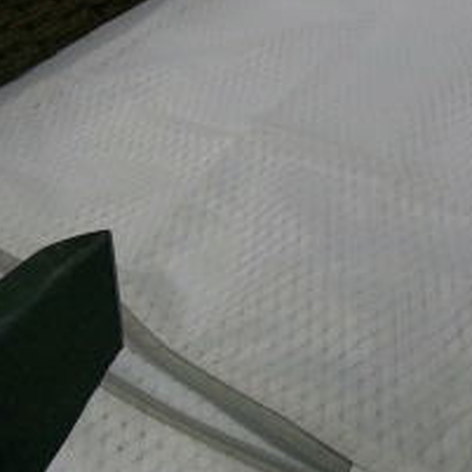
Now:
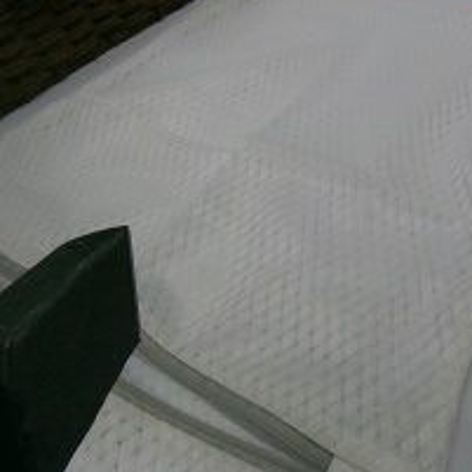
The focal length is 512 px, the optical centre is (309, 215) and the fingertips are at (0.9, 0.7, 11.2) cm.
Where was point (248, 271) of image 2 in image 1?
[255, 263]
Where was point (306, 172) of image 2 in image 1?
[315, 158]
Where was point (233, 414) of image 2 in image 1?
[243, 418]
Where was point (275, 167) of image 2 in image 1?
[282, 153]
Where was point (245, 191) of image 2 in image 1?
[250, 177]
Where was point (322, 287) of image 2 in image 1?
[335, 282]
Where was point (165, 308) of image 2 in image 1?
[167, 302]
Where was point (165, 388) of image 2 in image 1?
[168, 389]
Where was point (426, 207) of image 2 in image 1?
[442, 197]
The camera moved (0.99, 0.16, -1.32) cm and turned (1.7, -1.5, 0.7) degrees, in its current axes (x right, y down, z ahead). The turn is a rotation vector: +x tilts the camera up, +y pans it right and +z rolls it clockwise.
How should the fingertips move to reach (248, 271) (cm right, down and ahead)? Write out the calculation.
Same point in image 1: (255, 263)
Lens distortion: small
Without the rotation = (255, 263) rotated by (-1.7, 1.5, -0.7) degrees = (269, 279)
Shift in x = 269 - 248 = 21 px
Pixels from centre = 269 - 309 = -40 px
Depth = (focal length × move right - pixels from centre × move ahead) / shift = (512 × 0.99 - (-40) × (-1.32)) / 21 = (506.88 - 52.8) / 21 = 454.08 / 21 = 21.6 cm
Right of the camera = (x - centre x) × depth / focal length = (248 - 309) × 21.6 / 512 = -2.6 cm
Down from the camera = (y - centre y) × depth / focal length = (271 - 215) × 21.6 / 512 = 2.4 cm
Offset = (right, down, depth) - fingertips = (-2.6, 2.4, 21.6) - (0.9, 0.7, 11.2) = (-3.5, 1.7, 10.4) cm
Is that point where the fingertips would close? no
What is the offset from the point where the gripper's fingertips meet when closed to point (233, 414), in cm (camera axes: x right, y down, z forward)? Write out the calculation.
Same point in image 1: (243, 418)
Lens distortion: small
Without the rotation = (243, 418) rotated by (-1.7, 1.5, -0.7) degrees = (258, 436)
Shift in x = 258 - 233 = 25 px
Pixels from centre = 258 - 309 = -51 px
Depth = (focal length × move right - pixels from centre × move ahead) / shift = (512 × 0.99 - (-51) × (-1.32)) / 25 = (506.88 - 67.32) / 25 = 439.56 / 25 = 17.6 cm
Right of the camera = (x - centre x) × depth / focal length = (233 - 309) × 17.6 / 512 = -2.6 cm
Down from the camera = (y - centre y) × depth / focal length = (414 - 215) × 17.6 / 512 = 6.8 cm
Offset = (right, down, depth) - fingertips = (-2.6, 6.8, 17.6) - (0.9, 0.7, 11.2) = (-3.5, 6.1, 6.4) cm
Is that point where the fingertips would close? no
